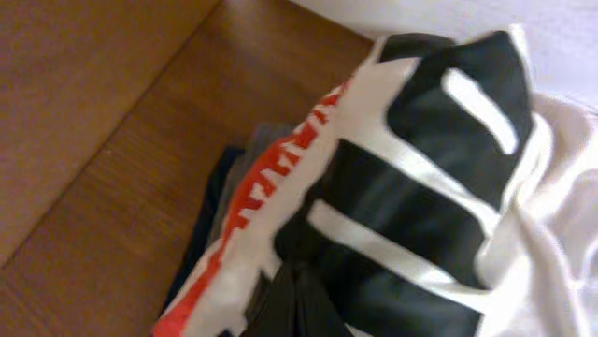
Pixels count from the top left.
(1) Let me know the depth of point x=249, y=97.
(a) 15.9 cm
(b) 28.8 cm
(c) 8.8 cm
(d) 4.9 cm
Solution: b
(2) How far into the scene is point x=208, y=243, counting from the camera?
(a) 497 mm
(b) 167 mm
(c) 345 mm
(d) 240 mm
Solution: d
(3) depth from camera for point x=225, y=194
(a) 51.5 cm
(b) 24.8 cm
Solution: b
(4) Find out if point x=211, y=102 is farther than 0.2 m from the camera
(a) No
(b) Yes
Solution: b
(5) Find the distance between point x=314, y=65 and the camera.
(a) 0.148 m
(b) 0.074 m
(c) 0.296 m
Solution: c
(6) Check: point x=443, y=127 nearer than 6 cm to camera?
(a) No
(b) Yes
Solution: a
